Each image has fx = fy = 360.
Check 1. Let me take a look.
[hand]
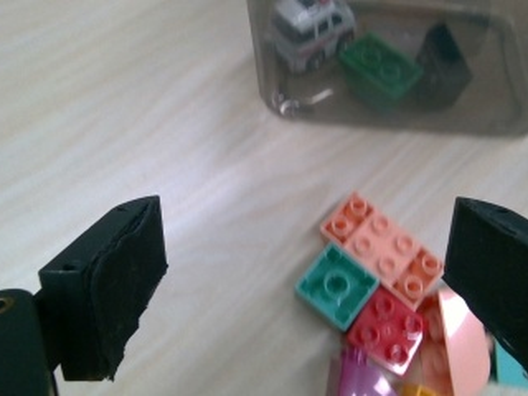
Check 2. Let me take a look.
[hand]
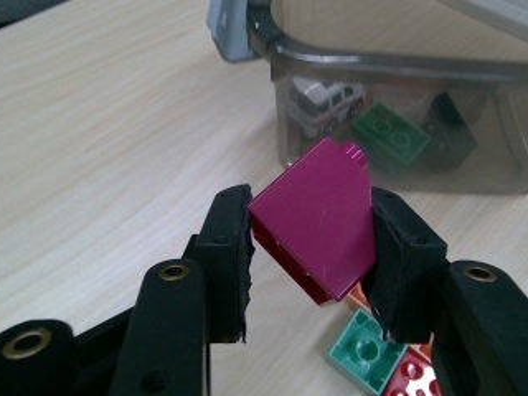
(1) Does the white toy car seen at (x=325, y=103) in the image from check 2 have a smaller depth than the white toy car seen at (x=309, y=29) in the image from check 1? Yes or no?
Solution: Yes
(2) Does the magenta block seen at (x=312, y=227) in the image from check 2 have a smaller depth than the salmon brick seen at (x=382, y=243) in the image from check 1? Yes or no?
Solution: Yes
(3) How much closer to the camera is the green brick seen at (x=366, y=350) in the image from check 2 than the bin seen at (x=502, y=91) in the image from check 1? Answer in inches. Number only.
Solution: 2.3
